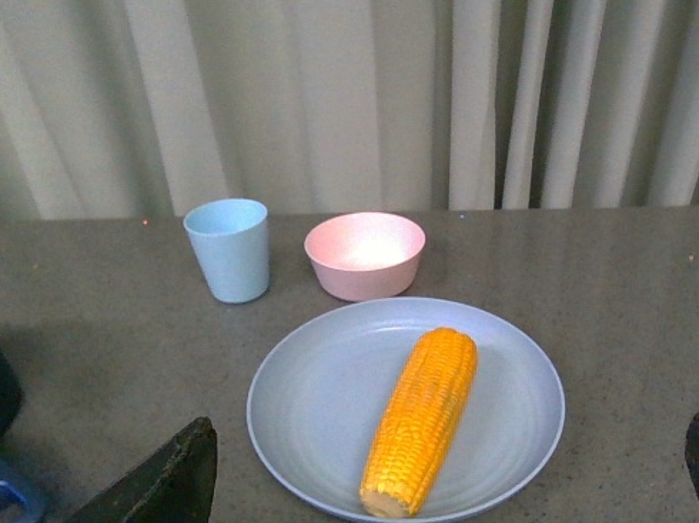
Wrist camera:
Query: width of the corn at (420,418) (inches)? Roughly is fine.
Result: 2
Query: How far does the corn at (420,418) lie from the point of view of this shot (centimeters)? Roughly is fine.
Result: 35
